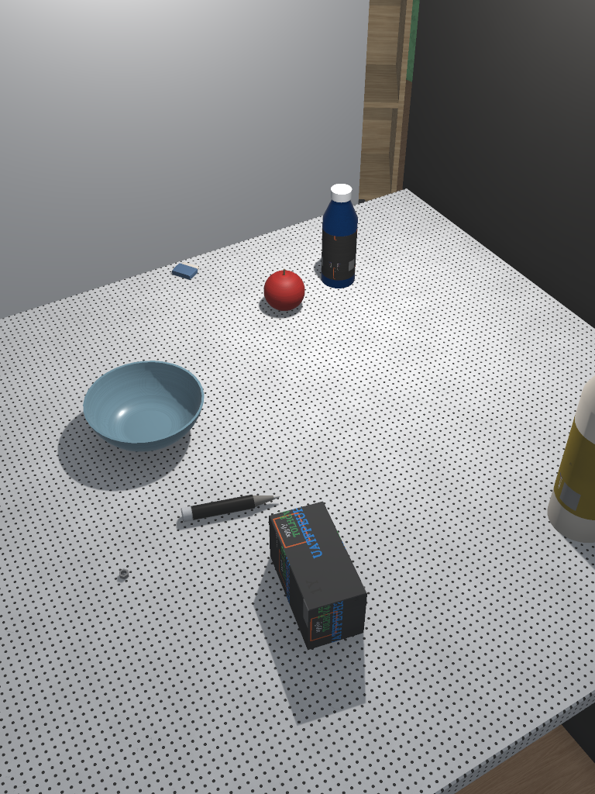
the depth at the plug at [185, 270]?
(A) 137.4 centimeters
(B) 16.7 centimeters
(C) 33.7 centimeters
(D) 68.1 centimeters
A
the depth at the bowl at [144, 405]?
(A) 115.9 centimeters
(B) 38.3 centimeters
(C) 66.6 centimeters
A
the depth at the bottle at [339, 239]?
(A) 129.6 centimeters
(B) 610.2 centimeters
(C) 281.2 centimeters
A
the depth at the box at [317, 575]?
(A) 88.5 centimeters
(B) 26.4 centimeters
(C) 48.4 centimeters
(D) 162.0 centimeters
A
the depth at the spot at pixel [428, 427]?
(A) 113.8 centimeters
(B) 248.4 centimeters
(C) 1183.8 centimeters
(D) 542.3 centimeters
A
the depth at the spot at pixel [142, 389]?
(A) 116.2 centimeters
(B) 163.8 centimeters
A
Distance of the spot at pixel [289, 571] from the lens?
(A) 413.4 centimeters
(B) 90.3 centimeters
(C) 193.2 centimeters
B
